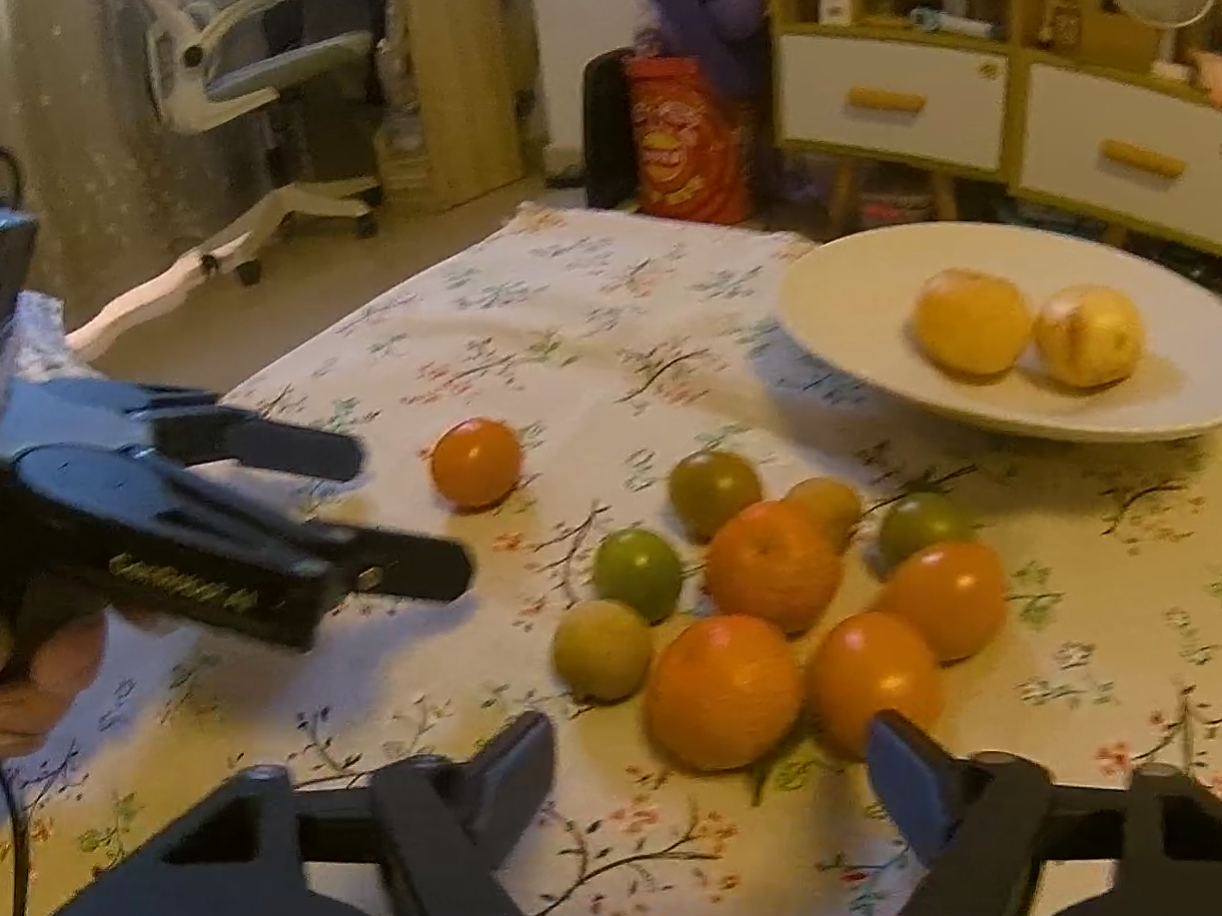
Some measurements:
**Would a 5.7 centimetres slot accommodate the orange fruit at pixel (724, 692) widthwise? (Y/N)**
Y

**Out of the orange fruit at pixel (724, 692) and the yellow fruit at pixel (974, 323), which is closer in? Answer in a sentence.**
The nearer one is the orange fruit.

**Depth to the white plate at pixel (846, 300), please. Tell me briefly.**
Roughly 31.3 centimetres from the viewpoint.

